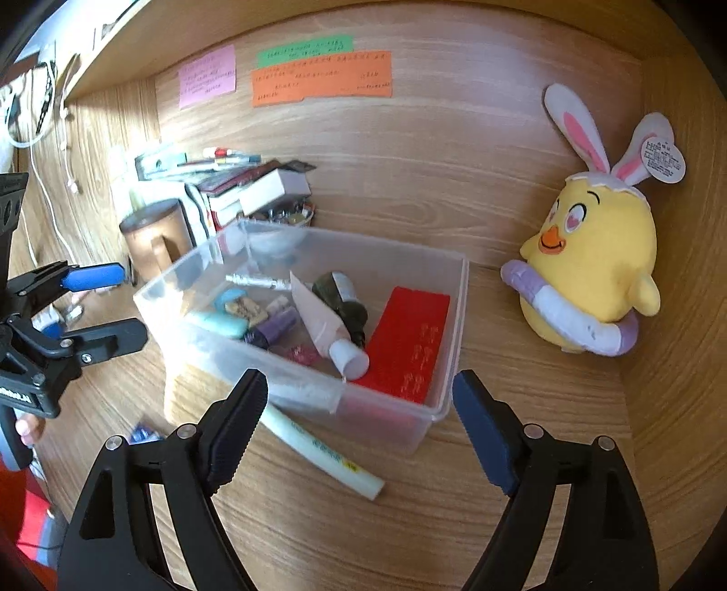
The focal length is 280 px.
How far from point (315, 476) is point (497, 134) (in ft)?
1.224

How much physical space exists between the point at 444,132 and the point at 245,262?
0.288 meters

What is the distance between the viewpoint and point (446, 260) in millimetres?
241

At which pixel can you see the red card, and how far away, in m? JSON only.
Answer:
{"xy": [409, 339], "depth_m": 0.216}

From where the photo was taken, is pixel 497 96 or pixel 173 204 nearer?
pixel 497 96

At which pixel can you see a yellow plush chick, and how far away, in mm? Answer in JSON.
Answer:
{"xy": [595, 268], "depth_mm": 163}

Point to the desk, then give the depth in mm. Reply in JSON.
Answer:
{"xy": [455, 500], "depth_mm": 144}

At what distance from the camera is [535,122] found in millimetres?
222

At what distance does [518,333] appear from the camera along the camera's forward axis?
0.261 metres

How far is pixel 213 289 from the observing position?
286 mm

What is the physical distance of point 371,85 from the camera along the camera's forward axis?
0.864ft

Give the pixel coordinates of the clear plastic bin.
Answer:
(448, 337)

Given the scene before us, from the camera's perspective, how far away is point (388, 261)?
0.865ft

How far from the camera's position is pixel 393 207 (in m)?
0.357

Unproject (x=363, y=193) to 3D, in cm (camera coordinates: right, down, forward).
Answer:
(0.7, -14.7, 35.8)

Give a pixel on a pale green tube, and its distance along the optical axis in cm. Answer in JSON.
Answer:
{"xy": [325, 453], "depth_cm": 16.2}

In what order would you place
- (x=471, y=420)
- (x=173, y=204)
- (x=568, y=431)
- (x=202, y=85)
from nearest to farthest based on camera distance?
(x=471, y=420) → (x=568, y=431) → (x=173, y=204) → (x=202, y=85)

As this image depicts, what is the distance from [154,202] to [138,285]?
0.136m

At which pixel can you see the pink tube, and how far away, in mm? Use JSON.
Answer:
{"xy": [321, 318], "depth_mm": 227}

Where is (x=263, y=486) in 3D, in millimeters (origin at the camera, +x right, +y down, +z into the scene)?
(-65, 125, 154)

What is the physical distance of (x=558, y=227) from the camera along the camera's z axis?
0.202 metres

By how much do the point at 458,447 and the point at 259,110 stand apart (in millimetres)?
467

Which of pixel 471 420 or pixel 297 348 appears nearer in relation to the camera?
pixel 471 420
